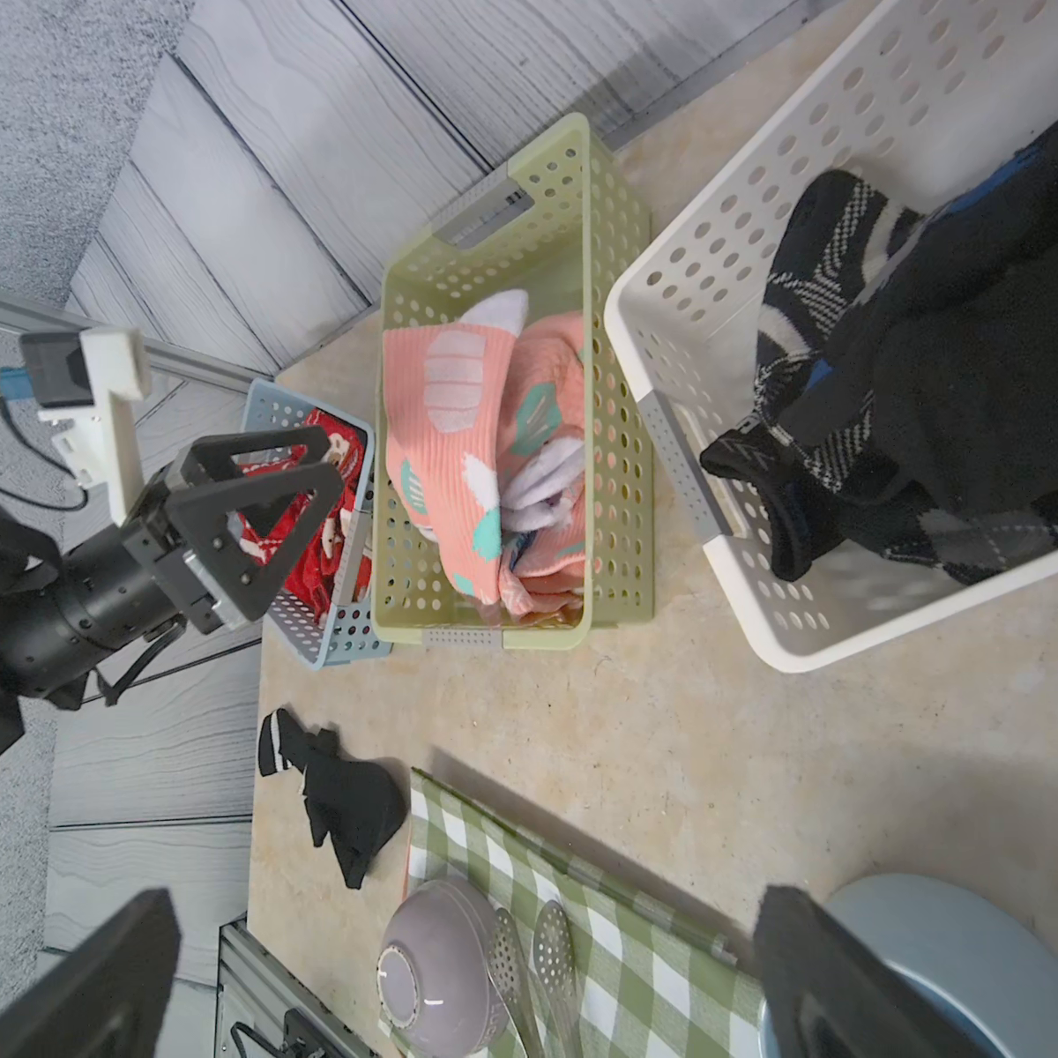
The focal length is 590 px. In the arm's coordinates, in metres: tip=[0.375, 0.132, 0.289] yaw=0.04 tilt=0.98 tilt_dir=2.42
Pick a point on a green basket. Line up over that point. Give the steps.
Green basket: pixel (549, 229)
Going straight down, the gripper lands at: (904, 745)
Offset right in the picture ~ -0.181 m
Offset up in the picture ~ 0.327 m
Picture right, in the arm's axes = (cos(yaw), sin(yaw)) = (cos(0.04), sin(0.04)) = (0.999, 0.040)
Picture up, in the arm's axes = (-sin(yaw), cos(yaw)) = (-0.040, 0.999)
Move = offset right * picture right + offset up * picture up = -0.181 * (0.999, 0.040) + 0.327 * (-0.040, 0.999) = (-0.194, 0.319) m
New position = tip + move = (0.375, 0.132) + (-0.194, 0.319) = (0.181, 0.451) m
Length of the move = sqrt((-0.194)**2 + 0.319**2) = 0.373 m
Lined up before the move (within 0.02 m)? 0.373 >= 0.02, so no
